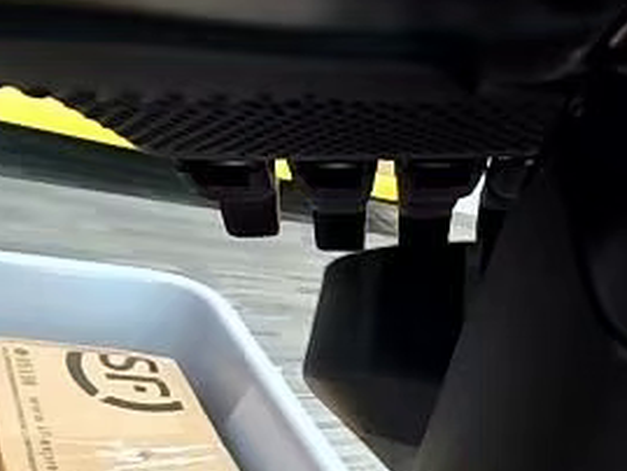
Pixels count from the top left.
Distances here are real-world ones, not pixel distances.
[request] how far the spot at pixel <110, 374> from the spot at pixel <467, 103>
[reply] 0.465 m
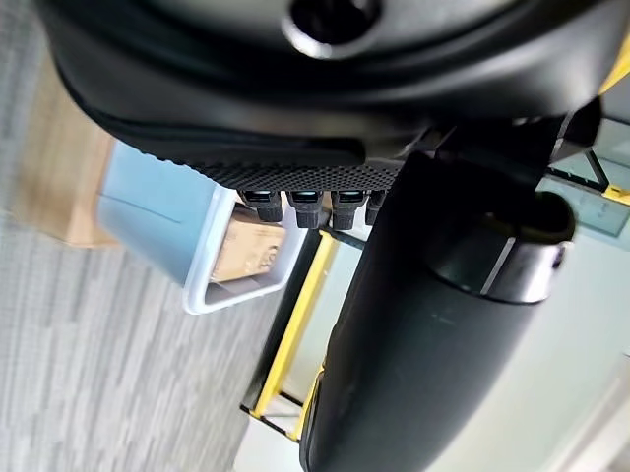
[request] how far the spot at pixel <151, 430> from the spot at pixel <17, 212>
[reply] 1.191 m
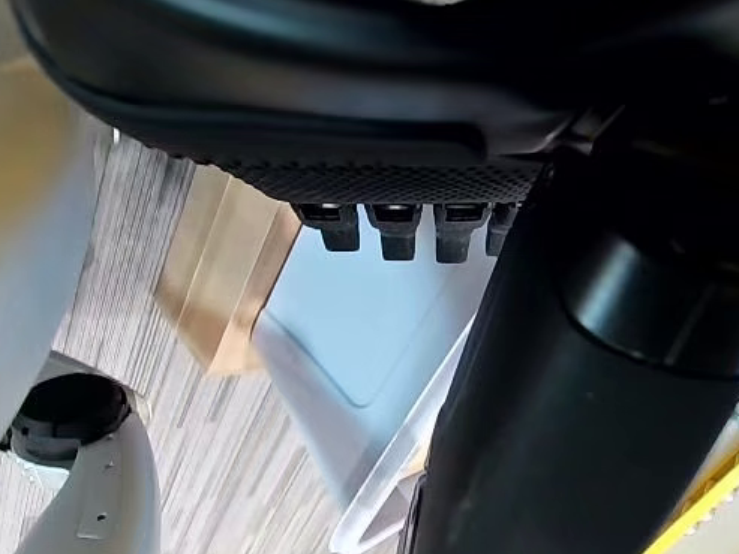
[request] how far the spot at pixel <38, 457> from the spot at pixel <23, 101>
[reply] 0.294 m
